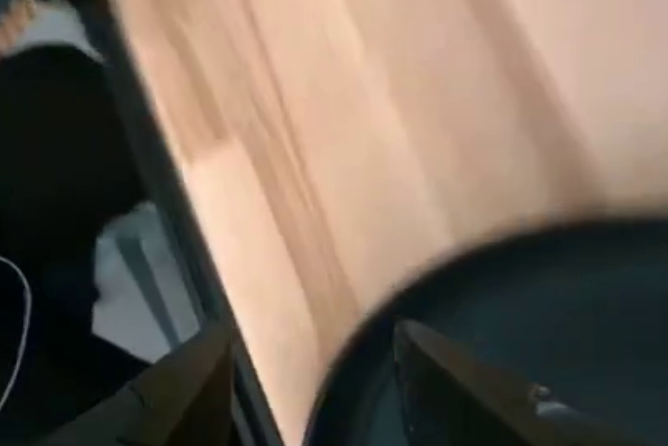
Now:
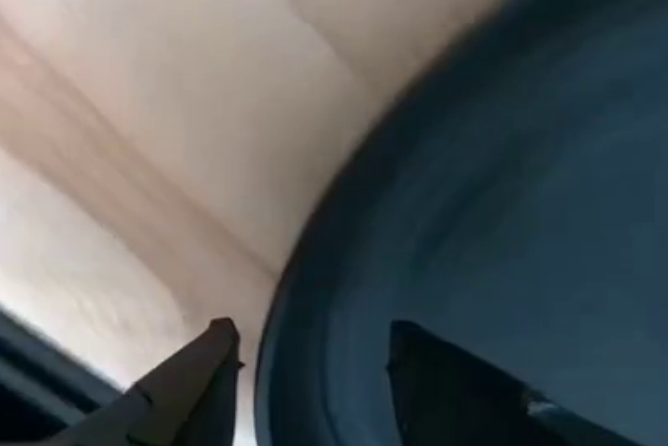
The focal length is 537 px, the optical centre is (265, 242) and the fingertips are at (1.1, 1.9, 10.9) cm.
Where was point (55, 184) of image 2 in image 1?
[290, 253]
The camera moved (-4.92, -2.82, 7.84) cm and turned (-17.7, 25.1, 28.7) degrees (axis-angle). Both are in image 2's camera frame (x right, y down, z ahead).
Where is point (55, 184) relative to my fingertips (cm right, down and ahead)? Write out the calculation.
Match in image 1: (290, 253)
Lens distortion: small
Without the rotation = (290, 253) rotated by (17.7, -25.1, -28.7) degrees = (5, 130)
Parallax in y = 130 − 184 = -54 px
Pixels from centre = 130 − 242 = -112 px
Depth = (focal length × move down − pixels from centre × move ahead) / parallax = (537 × (-2.82) − (-112) × 7.84) / (-54) = (-1514.34 − (-878.08)) / (-54) = -636.26 / (-54) = 11.8 cm
Right of the camera = (x − centre x) × depth / focal length = (55 − 265) × 11.8 / 537 = -4.6 cm
Down from the camera = (y − centre y) × depth / focal length = (184 − 242) × 11.8 / 537 = -1.3 cm
Offset = (right, down, depth) − fingertips = (-4.6, -1.3, 11.8) − (1.1, 1.9, 10.9) = (-5.7, -3.2, 0.9) cm
Between the fingers? no
